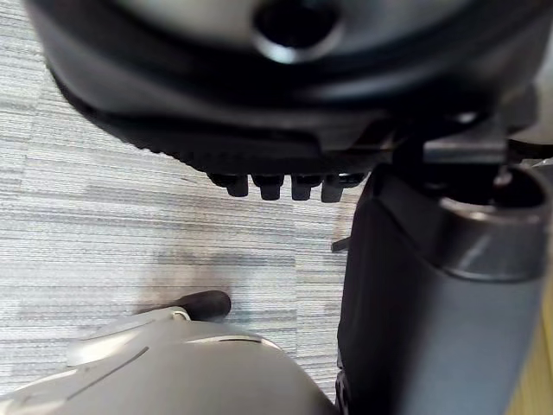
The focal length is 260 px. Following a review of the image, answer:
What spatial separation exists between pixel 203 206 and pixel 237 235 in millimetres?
95

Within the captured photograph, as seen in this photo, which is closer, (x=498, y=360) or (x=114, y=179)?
(x=498, y=360)

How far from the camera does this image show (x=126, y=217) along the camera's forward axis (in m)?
0.503

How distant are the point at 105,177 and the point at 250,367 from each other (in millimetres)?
515

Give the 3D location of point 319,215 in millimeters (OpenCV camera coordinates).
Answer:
(79, -13, 627)

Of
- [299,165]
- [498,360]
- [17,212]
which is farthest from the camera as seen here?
[17,212]

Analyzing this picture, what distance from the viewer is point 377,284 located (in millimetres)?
48

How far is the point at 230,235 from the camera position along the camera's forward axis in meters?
0.555

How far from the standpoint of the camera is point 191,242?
1.738 feet

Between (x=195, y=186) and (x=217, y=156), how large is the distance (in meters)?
0.522

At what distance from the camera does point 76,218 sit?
478 millimetres

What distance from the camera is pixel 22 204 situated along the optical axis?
0.456m

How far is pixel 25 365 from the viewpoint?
419 mm

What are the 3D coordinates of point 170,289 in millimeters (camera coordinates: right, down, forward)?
(-228, 134, 504)

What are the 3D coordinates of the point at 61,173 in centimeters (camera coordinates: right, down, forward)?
(-42.3, -8.9, 48.2)

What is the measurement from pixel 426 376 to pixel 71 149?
0.650 m

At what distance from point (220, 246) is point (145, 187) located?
0.192 meters

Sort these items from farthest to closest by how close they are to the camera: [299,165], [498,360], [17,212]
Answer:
[17,212] > [299,165] > [498,360]

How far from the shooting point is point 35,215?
1.506 ft

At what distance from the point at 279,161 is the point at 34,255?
594 mm

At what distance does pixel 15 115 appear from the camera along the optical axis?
0.472 m

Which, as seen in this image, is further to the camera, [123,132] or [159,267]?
[159,267]
